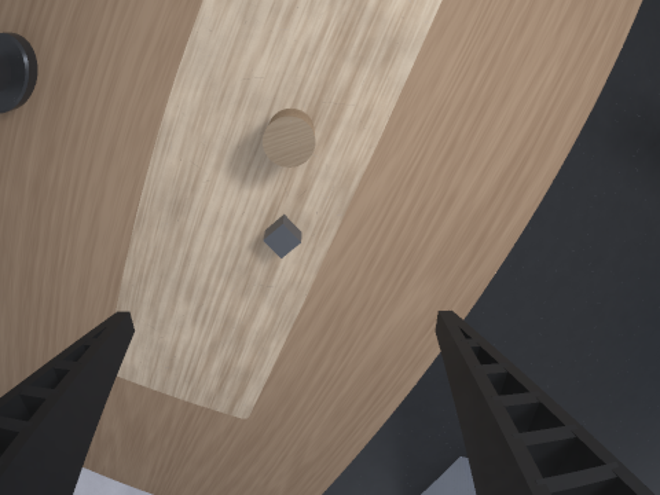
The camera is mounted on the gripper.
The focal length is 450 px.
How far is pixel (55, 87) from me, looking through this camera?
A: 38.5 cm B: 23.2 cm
A
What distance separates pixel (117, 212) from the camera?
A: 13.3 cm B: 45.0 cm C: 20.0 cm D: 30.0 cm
B
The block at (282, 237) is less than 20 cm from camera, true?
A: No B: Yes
A
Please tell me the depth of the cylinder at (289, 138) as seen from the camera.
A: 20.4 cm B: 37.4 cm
B
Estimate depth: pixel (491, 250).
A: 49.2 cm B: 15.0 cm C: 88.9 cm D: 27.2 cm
A
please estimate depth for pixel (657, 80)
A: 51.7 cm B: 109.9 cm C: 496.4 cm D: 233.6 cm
B
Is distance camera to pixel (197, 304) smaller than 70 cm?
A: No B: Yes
B
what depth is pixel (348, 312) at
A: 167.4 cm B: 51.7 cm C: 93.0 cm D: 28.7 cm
B
